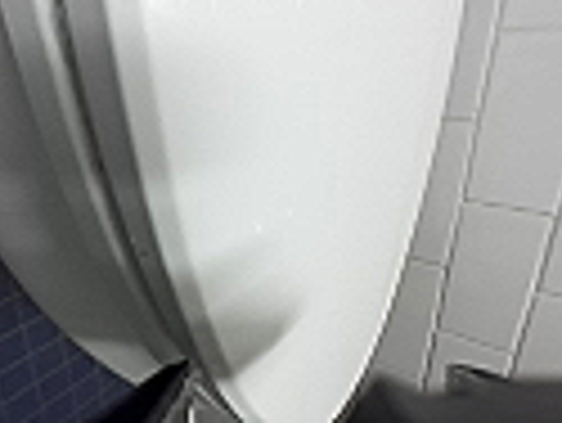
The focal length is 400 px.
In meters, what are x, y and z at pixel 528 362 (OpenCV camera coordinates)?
(0.265, 0.163, 0.455)

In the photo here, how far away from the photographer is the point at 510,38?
1.299 ft

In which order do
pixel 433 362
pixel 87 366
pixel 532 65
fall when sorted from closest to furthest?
pixel 532 65 → pixel 433 362 → pixel 87 366

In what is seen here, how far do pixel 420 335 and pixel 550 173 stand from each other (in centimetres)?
22.8

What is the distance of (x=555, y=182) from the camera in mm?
406

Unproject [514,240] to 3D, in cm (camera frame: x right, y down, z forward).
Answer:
(23.7, 3.0, 43.4)

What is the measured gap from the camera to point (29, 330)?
53.3cm

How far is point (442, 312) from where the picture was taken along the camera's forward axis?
0.49 m

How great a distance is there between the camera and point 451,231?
461 millimetres

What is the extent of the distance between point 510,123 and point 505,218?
0.09m

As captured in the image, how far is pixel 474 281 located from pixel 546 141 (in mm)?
157

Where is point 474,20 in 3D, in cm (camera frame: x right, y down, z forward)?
(18.3, -18.2, 40.7)

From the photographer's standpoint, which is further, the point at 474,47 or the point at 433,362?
the point at 433,362

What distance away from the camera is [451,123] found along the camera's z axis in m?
0.44

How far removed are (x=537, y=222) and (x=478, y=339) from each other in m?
0.15

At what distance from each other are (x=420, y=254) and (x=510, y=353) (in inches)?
5.53

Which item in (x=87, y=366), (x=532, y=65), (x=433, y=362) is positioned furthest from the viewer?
(x=87, y=366)

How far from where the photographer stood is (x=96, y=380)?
656 millimetres

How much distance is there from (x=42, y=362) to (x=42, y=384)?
3.6cm

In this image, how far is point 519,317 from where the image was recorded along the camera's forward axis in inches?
17.67

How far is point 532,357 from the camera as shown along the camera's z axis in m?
0.45

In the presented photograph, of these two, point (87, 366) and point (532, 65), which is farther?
point (87, 366)

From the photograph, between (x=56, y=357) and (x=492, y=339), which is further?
(x=56, y=357)
